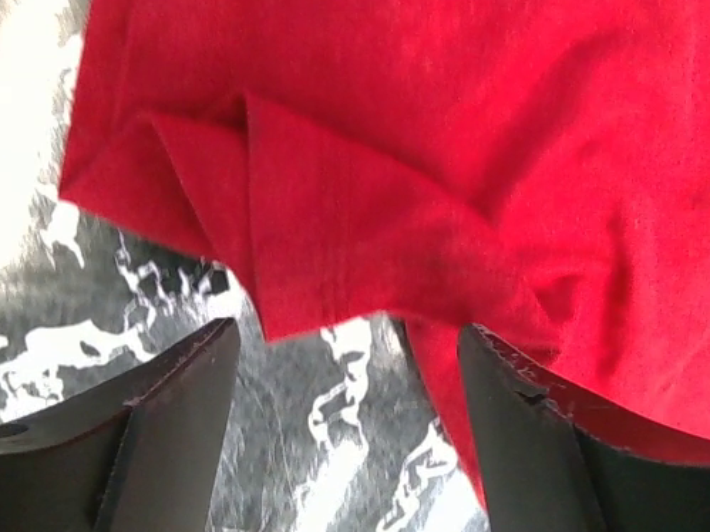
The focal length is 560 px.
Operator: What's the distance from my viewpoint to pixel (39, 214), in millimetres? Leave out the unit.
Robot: 137
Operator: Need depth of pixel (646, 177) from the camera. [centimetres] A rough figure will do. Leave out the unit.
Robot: 18
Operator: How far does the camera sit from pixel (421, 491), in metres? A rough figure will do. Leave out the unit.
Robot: 0.23
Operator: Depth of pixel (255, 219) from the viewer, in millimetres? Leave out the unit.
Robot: 136
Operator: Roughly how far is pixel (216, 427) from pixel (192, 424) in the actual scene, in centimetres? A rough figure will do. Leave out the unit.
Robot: 2
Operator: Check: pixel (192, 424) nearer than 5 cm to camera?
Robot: No
